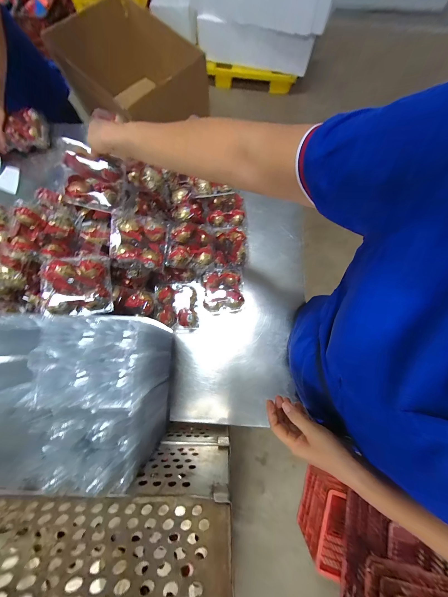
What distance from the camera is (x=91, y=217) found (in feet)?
1.78

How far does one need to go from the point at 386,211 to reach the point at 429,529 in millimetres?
359

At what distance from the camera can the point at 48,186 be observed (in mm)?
774

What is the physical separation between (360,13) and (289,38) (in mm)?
647

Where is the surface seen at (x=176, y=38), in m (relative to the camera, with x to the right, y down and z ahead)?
(-0.161, -0.875, 0.704)

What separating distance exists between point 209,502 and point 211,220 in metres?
0.57

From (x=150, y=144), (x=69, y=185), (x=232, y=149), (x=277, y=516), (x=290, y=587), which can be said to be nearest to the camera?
(x=232, y=149)

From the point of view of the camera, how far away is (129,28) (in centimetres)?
77.0

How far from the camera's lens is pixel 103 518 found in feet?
0.85

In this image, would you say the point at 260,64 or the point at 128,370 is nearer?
the point at 128,370

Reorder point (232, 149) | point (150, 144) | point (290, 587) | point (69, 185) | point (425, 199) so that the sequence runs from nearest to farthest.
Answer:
1. point (425, 199)
2. point (232, 149)
3. point (150, 144)
4. point (69, 185)
5. point (290, 587)

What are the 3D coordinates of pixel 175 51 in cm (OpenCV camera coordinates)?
(-16.9, -86.4, 73.1)

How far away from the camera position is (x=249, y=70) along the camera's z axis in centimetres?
134.8

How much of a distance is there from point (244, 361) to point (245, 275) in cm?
22.7

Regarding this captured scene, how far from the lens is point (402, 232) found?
7.32 inches

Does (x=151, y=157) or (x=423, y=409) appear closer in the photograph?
(x=423, y=409)

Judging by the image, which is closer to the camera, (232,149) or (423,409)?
(423,409)

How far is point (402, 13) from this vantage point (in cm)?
129.8

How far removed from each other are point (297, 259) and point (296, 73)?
1.71 m

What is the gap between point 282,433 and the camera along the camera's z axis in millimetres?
328

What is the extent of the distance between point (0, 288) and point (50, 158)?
1.833ft

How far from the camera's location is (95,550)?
220 mm

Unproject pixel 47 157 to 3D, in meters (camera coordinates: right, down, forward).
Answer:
(-0.609, -0.485, 0.721)
